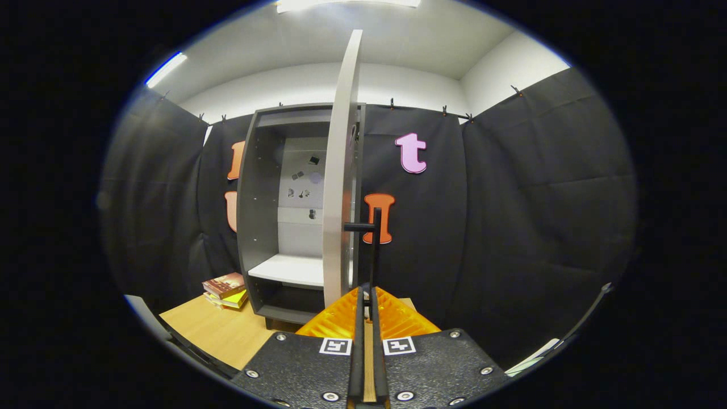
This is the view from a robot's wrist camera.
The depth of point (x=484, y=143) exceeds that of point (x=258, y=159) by 15.0 inches.
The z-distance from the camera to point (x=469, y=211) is 41.6 inches.
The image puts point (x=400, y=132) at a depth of 40.1 inches.
